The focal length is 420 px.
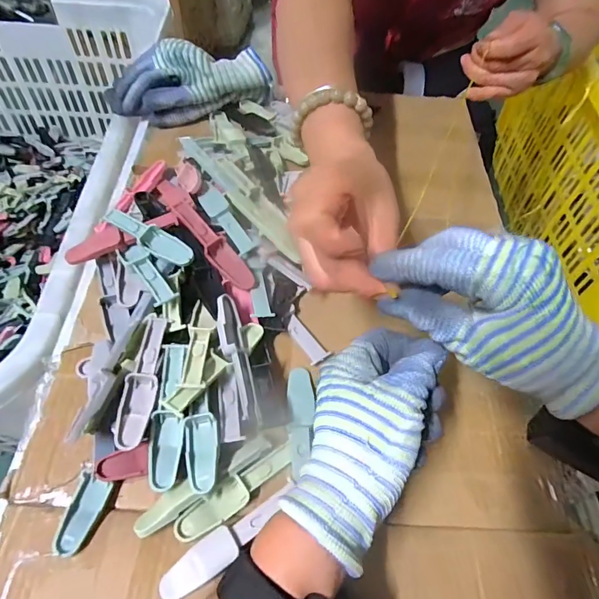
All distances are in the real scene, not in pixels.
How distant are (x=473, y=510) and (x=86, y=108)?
1069mm

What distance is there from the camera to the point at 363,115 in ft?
1.09

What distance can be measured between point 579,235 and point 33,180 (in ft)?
3.70

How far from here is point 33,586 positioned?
0.886 feet

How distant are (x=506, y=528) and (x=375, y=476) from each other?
6.65 inches

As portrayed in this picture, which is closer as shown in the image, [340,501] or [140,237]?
[340,501]

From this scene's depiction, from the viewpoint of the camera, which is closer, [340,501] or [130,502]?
[340,501]

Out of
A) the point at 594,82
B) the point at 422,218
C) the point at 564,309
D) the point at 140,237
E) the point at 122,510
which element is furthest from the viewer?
the point at 594,82

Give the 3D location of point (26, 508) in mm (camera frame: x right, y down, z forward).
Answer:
(-191, 146, 291)

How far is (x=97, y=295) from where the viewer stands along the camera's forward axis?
1.243 feet

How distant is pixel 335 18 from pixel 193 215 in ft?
0.69

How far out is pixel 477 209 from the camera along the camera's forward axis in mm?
477

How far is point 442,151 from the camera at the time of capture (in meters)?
0.54

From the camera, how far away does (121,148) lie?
0.53 metres

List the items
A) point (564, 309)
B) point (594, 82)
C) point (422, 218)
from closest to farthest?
1. point (564, 309)
2. point (422, 218)
3. point (594, 82)

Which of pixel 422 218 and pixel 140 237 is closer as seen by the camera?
pixel 140 237

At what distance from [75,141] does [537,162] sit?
3.530ft

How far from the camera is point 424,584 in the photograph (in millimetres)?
281

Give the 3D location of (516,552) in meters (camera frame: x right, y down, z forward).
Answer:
(0.156, 0.182, 0.298)

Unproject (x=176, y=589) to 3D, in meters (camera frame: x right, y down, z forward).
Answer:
(-0.077, 0.182, 0.261)

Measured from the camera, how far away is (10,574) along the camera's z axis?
0.27 m

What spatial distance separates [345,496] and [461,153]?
48.1 cm

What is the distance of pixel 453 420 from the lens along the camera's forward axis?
1.151 feet
